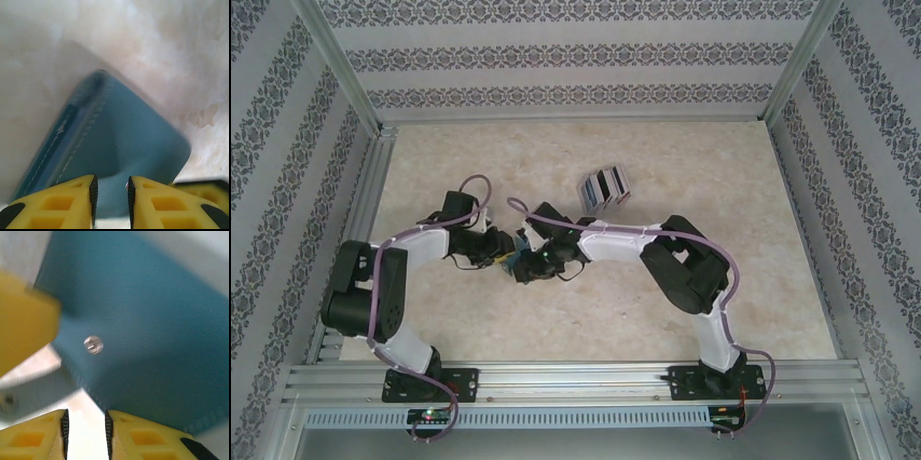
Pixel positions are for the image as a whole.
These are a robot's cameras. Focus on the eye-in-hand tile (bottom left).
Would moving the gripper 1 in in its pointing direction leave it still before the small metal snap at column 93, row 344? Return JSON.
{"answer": false}
